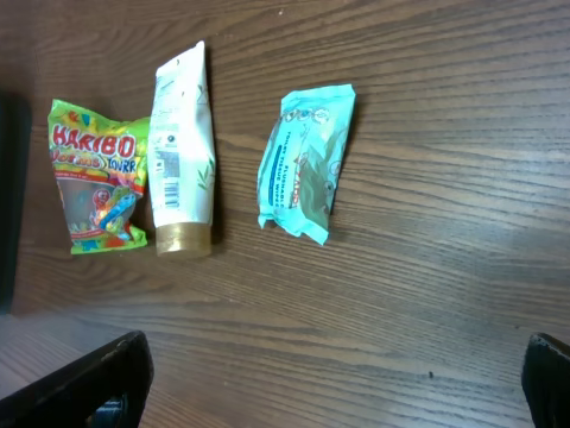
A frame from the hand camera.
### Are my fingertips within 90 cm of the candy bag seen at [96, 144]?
Yep

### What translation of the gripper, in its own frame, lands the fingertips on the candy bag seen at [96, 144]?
Left by 27.0 cm; down by 3.8 cm; forward by 34.9 cm

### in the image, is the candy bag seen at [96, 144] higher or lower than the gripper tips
Higher

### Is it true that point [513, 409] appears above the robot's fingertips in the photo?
Nope

